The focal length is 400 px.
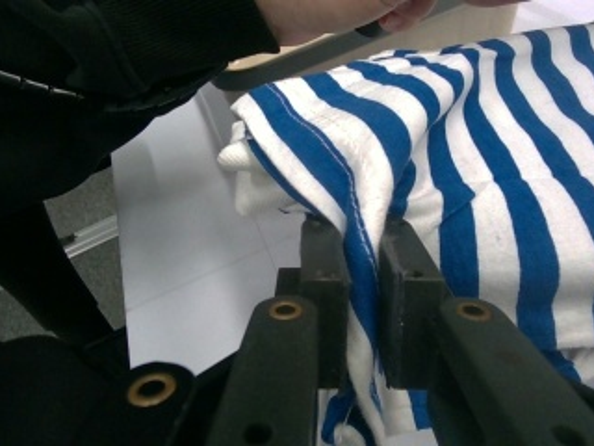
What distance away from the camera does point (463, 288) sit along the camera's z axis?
0.350ft

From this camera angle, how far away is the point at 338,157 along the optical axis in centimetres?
11.1

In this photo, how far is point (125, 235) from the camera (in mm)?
330

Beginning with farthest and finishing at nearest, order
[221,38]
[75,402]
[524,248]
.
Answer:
[75,402]
[221,38]
[524,248]

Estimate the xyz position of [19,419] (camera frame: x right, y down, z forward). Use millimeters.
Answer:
(-167, 118, 249)

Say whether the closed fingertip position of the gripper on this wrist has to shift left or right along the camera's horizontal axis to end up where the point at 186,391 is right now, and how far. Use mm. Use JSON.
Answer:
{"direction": "left", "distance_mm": 29}

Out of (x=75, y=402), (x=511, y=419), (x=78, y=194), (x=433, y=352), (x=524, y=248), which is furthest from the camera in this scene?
(x=78, y=194)

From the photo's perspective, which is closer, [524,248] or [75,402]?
[524,248]

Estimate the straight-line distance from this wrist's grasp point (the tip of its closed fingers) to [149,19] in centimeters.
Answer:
14.2

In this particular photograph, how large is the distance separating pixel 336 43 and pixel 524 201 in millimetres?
196

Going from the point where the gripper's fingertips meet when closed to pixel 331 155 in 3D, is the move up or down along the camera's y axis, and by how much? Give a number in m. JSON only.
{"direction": "up", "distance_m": 0.025}

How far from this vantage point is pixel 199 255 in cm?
29.9

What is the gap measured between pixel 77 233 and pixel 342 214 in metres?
1.45

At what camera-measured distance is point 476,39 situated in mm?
313

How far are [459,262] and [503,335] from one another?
4.7 centimetres

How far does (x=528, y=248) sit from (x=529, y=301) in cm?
1.6

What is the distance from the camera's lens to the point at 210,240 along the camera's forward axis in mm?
305

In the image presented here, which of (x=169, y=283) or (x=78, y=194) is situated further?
(x=78, y=194)

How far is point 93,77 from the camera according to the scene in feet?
0.64

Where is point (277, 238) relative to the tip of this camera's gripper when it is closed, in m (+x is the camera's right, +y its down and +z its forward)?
(-0.027, 0.005, 0.179)

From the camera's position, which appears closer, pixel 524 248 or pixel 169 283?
pixel 524 248

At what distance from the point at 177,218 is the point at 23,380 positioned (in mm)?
146

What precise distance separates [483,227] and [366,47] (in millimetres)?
211

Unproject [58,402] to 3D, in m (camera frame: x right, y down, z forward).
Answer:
(-0.150, 0.113, 0.260)

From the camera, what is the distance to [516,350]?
59 millimetres

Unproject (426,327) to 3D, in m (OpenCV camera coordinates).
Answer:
(0.024, 0.020, 0.075)

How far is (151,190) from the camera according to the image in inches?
13.99
